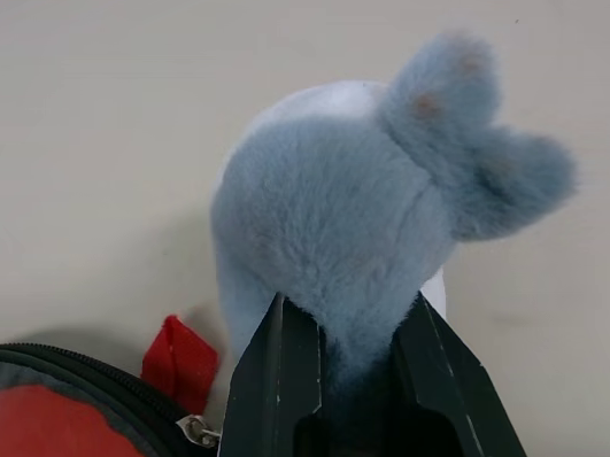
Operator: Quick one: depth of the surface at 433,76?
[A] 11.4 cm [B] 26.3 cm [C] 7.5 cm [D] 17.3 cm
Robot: C
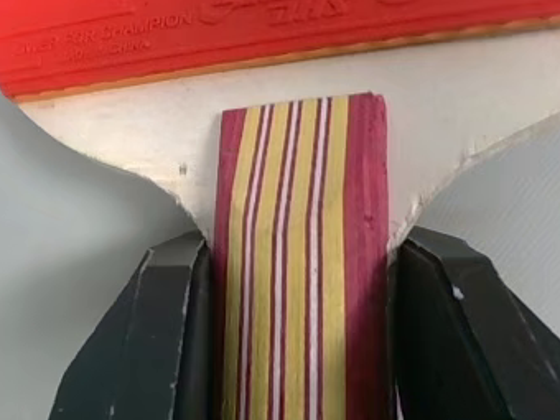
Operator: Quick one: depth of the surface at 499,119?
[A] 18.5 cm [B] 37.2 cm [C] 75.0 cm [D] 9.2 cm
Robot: D
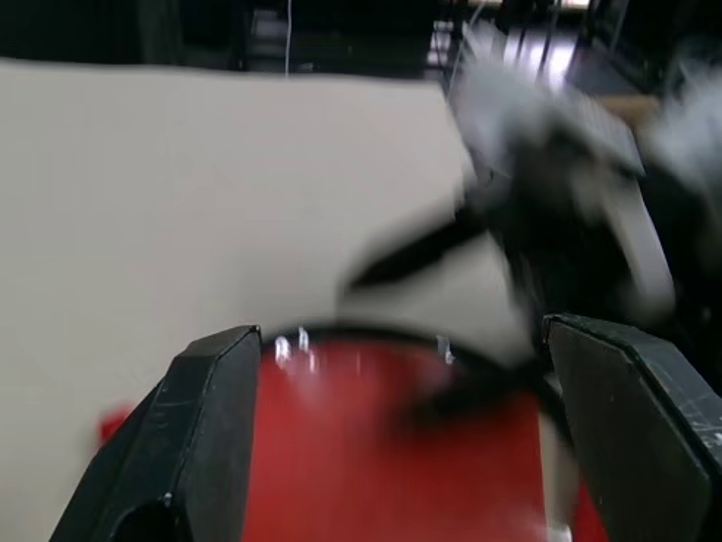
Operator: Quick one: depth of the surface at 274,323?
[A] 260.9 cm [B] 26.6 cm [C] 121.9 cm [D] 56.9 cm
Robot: B
